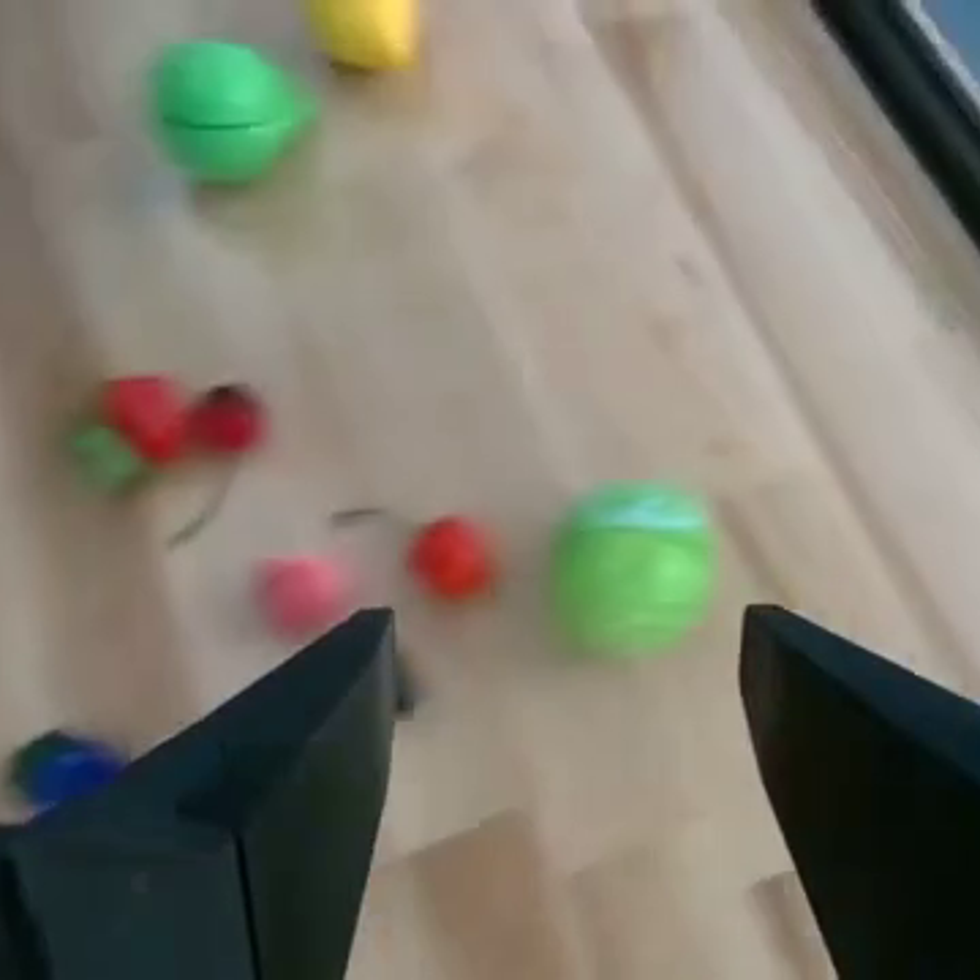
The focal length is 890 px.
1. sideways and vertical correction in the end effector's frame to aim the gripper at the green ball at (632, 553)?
0.027 meters right, then 0.047 meters down
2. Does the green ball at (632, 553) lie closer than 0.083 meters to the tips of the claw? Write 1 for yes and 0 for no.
0
